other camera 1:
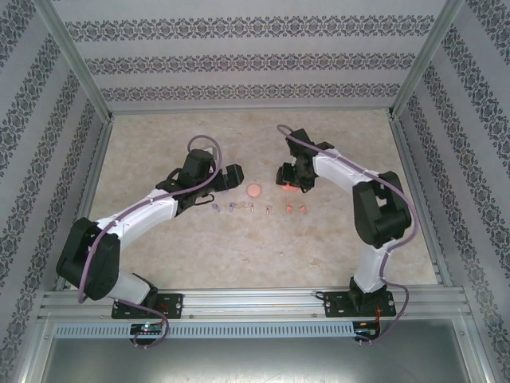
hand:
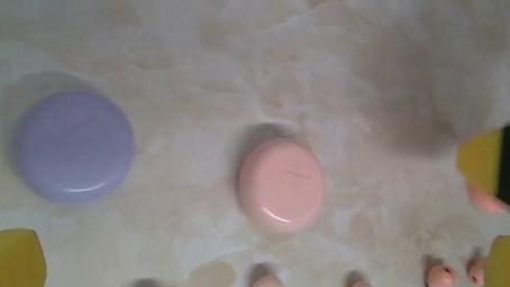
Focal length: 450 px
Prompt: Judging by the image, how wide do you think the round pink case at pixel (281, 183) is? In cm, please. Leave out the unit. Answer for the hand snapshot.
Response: 5

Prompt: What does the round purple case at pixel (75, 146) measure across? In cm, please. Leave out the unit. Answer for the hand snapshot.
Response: 5

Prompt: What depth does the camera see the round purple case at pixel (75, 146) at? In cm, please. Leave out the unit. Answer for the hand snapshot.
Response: 18

